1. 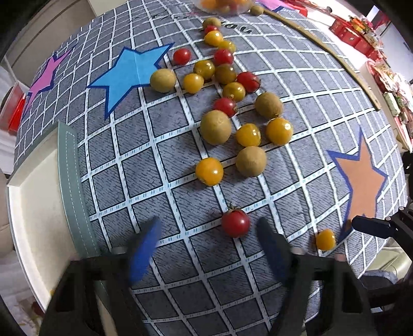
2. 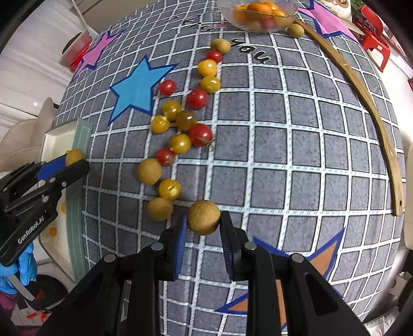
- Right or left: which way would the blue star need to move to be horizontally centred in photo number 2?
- right
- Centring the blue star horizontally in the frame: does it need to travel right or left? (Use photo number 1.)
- right
